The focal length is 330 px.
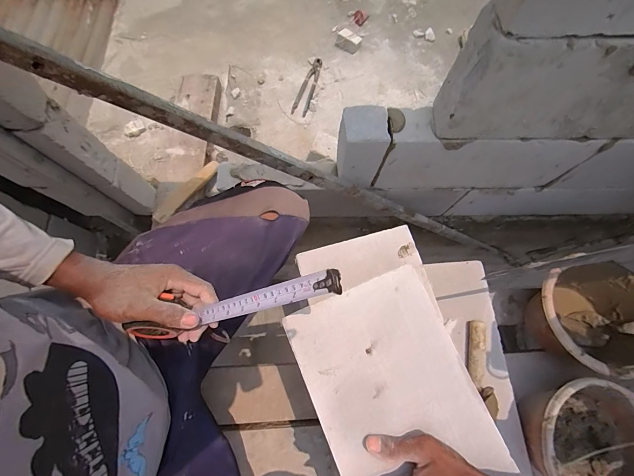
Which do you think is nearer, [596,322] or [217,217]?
[217,217]

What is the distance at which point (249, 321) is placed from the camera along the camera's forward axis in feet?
2.599

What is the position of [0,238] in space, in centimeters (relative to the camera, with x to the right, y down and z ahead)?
(-30.6, 0.0, 31.7)

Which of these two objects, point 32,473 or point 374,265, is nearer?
point 32,473

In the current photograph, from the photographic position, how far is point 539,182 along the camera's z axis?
2.413ft

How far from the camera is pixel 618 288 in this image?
2.504 feet

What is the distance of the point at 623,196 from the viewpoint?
815 mm

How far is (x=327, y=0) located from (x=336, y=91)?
38.4 centimetres

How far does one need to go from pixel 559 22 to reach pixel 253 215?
43.2 centimetres

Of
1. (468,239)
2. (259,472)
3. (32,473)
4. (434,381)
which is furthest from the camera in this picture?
(468,239)

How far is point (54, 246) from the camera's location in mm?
350

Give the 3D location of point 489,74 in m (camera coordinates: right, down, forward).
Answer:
(0.225, -0.213, 0.428)

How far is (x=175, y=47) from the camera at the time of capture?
1.128m

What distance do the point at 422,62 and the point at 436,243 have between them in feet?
2.078

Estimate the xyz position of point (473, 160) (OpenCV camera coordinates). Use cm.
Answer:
(30.6, -15.1, 64.0)

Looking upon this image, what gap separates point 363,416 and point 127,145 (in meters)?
1.026

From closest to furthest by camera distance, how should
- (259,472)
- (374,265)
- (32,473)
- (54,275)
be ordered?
(32,473), (54,275), (374,265), (259,472)

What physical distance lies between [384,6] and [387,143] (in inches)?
35.02

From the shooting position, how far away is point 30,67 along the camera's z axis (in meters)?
0.339

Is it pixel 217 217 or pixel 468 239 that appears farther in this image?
pixel 468 239

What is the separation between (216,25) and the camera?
1.149 m

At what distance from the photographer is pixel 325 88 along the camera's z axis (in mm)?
1081

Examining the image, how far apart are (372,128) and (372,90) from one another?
60.7cm
